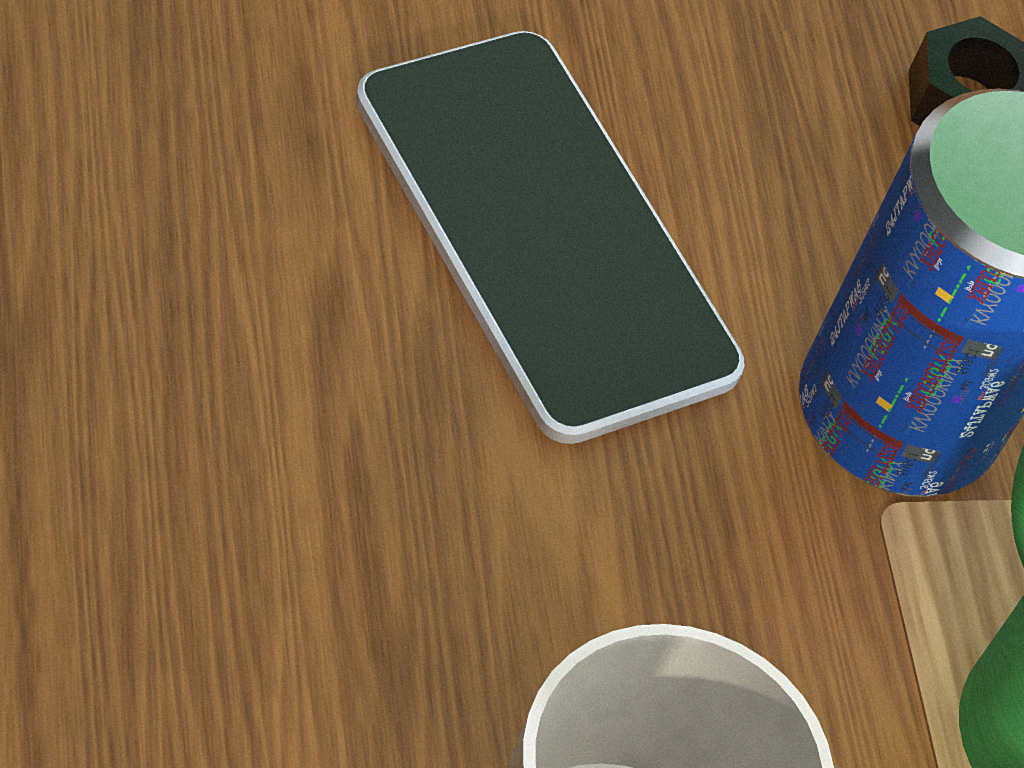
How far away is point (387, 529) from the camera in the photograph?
79.0cm

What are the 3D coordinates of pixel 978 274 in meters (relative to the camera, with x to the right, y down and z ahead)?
(0.126, -0.030, 0.737)

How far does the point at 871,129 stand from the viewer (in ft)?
2.986

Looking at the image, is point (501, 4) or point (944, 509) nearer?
point (944, 509)

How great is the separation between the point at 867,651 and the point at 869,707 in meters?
0.018

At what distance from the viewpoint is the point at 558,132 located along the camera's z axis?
87.3cm

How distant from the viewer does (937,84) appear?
89.9 centimetres

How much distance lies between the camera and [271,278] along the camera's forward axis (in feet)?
2.728

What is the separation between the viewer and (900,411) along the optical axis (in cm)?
79.4

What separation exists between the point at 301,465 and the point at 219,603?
5.3 centimetres

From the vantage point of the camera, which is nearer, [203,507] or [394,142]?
[203,507]

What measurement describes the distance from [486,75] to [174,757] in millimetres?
260

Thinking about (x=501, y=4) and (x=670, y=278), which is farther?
(x=501, y=4)

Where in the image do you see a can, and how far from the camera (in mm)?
[931, 312], 758 mm

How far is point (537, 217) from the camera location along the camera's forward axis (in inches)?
33.58

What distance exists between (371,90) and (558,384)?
12.1 cm

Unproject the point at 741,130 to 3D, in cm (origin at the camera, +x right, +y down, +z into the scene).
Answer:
(7.6, -8.3, 89.9)

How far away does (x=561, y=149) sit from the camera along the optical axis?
870 millimetres
